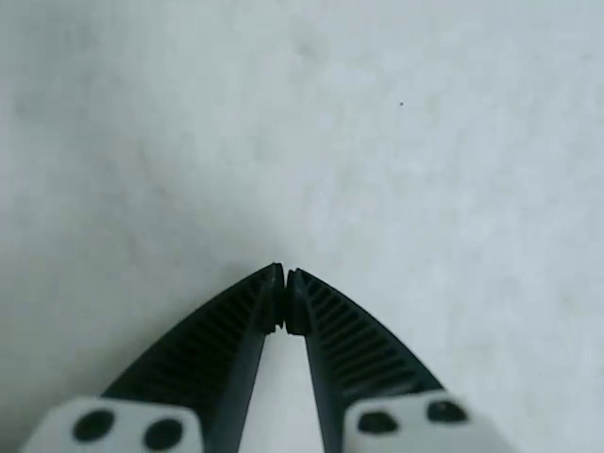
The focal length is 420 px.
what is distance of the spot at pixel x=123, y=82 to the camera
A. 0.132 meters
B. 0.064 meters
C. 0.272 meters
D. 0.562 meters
A.
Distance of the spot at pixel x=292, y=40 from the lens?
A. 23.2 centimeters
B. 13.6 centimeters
B.
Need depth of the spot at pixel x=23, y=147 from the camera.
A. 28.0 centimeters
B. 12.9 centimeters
B.
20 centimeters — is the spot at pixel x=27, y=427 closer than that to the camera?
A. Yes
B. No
A.
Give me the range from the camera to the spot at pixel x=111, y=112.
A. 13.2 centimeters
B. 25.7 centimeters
A.
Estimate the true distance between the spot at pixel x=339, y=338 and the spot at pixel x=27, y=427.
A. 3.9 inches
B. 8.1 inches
A.
